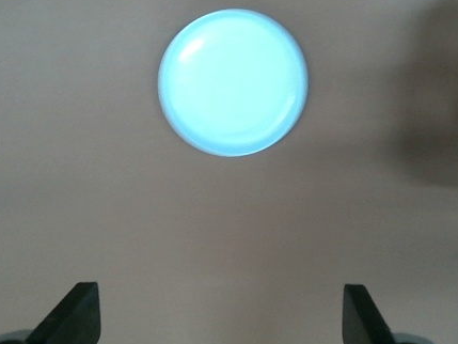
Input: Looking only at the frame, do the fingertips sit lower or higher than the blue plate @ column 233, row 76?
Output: lower
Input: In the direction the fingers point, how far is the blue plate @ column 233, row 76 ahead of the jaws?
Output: 383 mm
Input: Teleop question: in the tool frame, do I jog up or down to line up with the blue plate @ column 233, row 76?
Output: up
